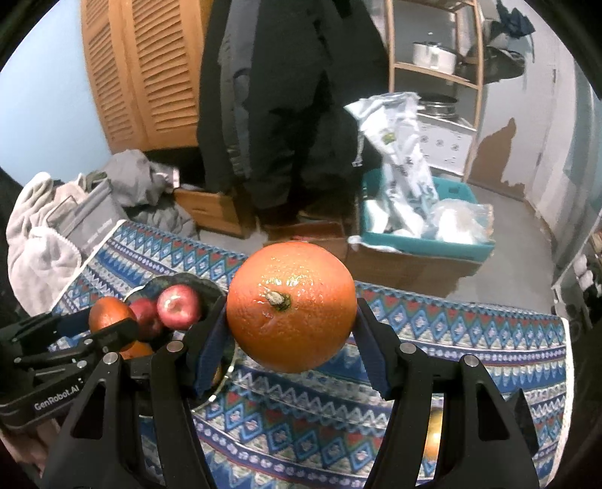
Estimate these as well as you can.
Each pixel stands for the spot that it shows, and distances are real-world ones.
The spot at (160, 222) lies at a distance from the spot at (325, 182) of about 662 millimeters.
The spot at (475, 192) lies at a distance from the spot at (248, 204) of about 1447 millimeters.
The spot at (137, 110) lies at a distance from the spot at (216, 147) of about 482 millimeters.
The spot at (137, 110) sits 657 millimeters from the camera.
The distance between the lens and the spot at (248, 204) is 913 millimeters.
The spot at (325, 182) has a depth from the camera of 621 millimeters.
